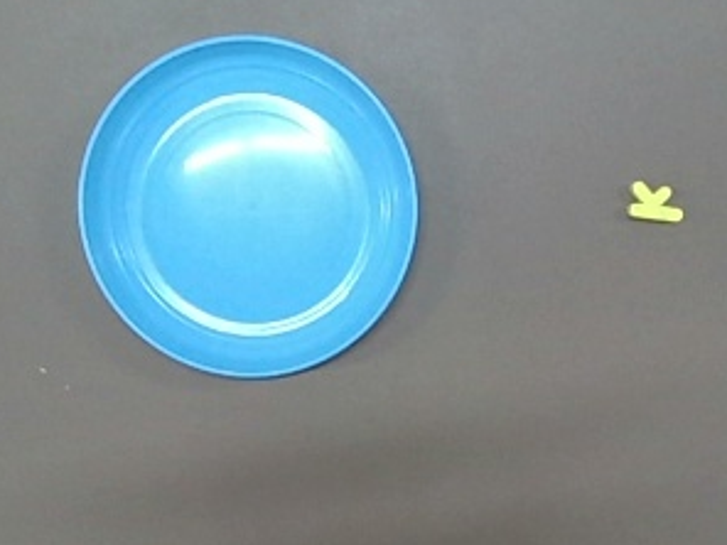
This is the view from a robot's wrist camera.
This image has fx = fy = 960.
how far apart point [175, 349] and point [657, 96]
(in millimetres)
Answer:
330 mm
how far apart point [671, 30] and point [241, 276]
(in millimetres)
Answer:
299 mm
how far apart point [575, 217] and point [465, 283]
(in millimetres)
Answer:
79 mm
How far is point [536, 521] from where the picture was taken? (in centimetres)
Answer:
60.2 cm
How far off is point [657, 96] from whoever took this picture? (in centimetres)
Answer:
58.9 cm
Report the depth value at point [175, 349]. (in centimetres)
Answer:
57.5 cm
